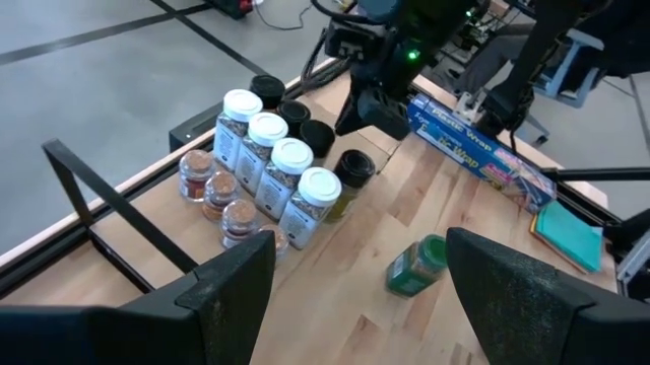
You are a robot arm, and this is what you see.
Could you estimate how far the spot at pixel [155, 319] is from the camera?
Seen from the camera, the spot at pixel [155, 319] lies at a depth of 4.7 centimetres.

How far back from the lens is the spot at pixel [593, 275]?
The spot at pixel [593, 275] appears at a camera distance of 63.8 centimetres.

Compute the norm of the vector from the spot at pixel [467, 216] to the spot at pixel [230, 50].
In the real scene, the spot at pixel [467, 216] and the spot at pixel [230, 50] are separated by 203.8 centimetres, point to point.

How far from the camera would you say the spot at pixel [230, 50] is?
The camera sees the spot at pixel [230, 50] at a depth of 217.5 centimetres.

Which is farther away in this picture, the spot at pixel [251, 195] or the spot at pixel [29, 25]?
Looking at the spot at pixel [251, 195] and the spot at pixel [29, 25], the one further back is the spot at pixel [29, 25].

